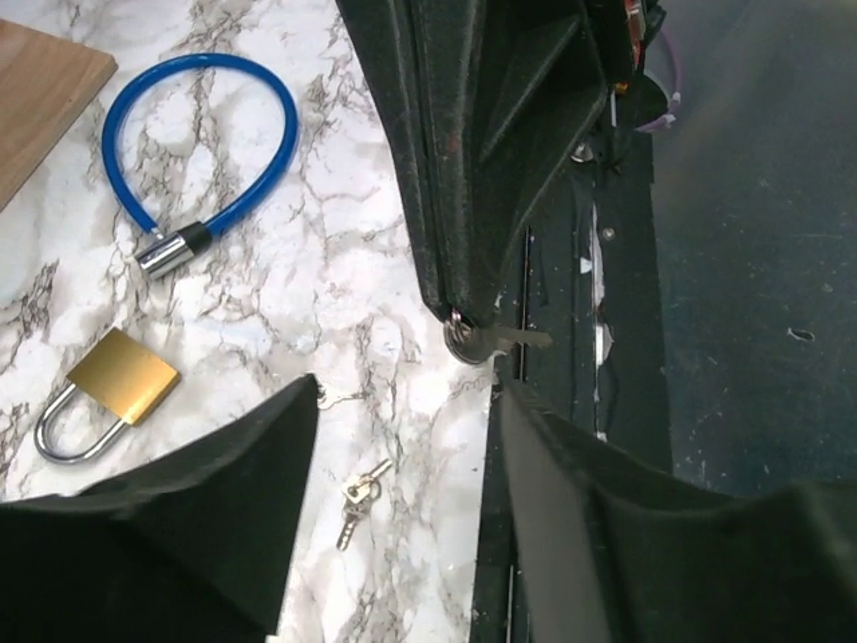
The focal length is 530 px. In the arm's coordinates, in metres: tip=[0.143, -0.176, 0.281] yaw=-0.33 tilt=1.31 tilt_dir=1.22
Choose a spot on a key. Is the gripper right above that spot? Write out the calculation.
Key: pixel (362, 488)
Going straight down, the gripper lands at: (398, 505)
Error right in the picture: about -0.026 m
Error up in the picture: about 0.011 m
Picture right, in the arm's axes = (cos(yaw), sin(yaw)) = (cos(-0.33), sin(-0.33)) = (0.946, -0.324)
Picture up, in the arm's axes = (-sin(yaw), cos(yaw)) = (0.324, 0.946)
Move = error right * picture right + error up * picture up = -0.026 * (0.946, -0.324) + 0.011 * (0.324, 0.946) = (-0.021, 0.019) m
Goal = tip + move = (0.143, -0.176) + (-0.021, 0.019) = (0.122, -0.157) m
Distance to move = sqrt((-0.021)^2 + 0.019^2) = 0.028 m
Lined up (within 0.02 m)? 0.028 >= 0.02, so no
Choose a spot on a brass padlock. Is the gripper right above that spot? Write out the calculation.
Brass padlock: pixel (121, 374)
Going straight down, the gripper lands at: (398, 505)
Error right in the picture: about -0.209 m
Error up in the picture: about 0.089 m
Picture right, in the arm's axes = (cos(yaw), sin(yaw)) = (cos(-0.33), sin(-0.33)) = (0.946, -0.324)
Picture up, in the arm's axes = (-sin(yaw), cos(yaw)) = (0.324, 0.946)
Move = error right * picture right + error up * picture up = -0.209 * (0.946, -0.324) + 0.089 * (0.324, 0.946) = (-0.169, 0.152) m
Goal = tip + move = (0.143, -0.176) + (-0.169, 0.152) = (-0.026, -0.024) m
Distance to move = sqrt((-0.169)^2 + 0.152^2) = 0.227 m
Lined up (within 0.02 m)? 0.227 >= 0.02, so no
